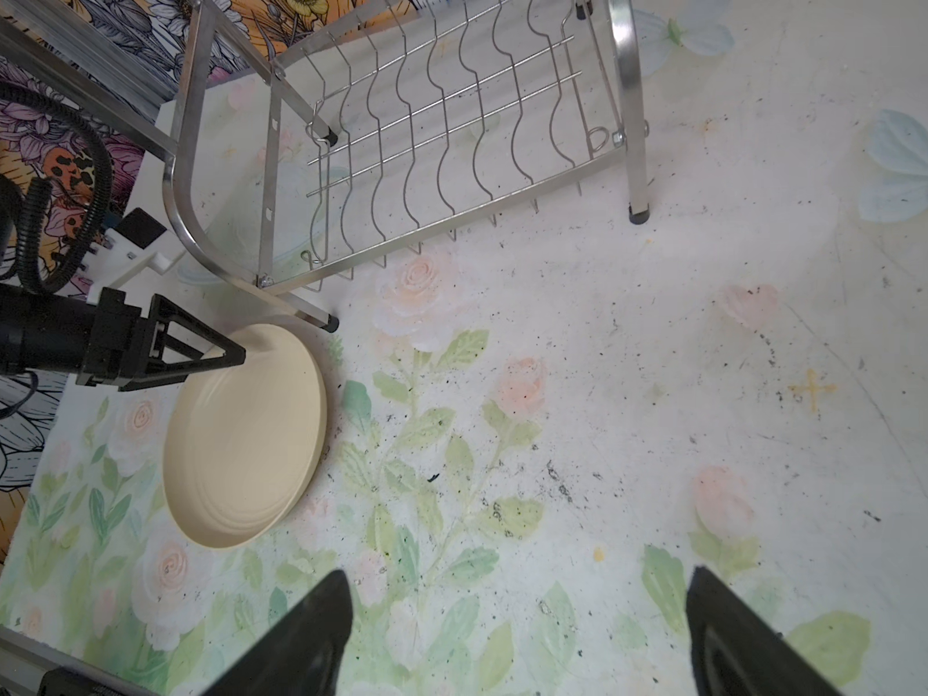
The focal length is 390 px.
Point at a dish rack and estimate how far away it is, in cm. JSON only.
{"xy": [465, 112], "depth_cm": 40.6}
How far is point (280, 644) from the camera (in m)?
0.069
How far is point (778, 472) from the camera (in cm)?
24.7
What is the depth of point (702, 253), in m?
0.294
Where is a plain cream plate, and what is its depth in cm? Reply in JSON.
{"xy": [245, 438], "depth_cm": 39.6}
